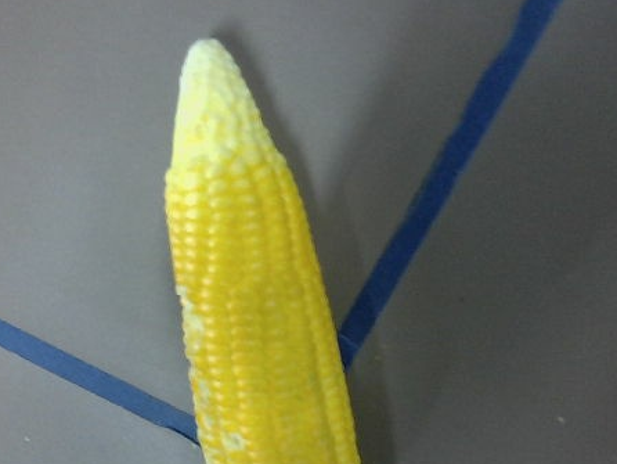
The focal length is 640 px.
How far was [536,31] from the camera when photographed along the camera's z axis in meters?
0.21

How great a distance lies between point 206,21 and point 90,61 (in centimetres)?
4.1

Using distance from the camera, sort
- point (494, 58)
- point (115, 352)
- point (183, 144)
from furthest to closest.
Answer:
point (115, 352) → point (494, 58) → point (183, 144)

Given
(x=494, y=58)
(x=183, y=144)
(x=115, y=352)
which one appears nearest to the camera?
(x=183, y=144)

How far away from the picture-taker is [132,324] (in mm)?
234

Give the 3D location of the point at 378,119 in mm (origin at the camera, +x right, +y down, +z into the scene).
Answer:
(23, -37, 218)

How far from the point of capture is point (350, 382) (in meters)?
0.24

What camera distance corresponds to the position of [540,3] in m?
0.21

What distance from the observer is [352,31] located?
213 mm

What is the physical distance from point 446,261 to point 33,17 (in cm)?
16.1

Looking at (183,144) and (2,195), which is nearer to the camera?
(183,144)

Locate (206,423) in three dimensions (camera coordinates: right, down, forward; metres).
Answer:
(-0.032, 0.060, 0.197)

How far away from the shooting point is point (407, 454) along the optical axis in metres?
0.24

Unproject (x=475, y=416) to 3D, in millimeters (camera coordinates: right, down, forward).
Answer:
(62, 68, 236)

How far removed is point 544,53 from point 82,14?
0.15 m

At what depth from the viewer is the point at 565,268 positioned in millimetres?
224

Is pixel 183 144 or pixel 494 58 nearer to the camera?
pixel 183 144

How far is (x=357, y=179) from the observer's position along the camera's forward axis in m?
0.22

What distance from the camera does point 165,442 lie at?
0.24m

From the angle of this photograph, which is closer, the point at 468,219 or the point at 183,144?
the point at 183,144

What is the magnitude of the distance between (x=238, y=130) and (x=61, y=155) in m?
0.07

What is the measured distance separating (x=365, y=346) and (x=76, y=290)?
4.24 inches

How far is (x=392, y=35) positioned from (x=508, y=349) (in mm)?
117
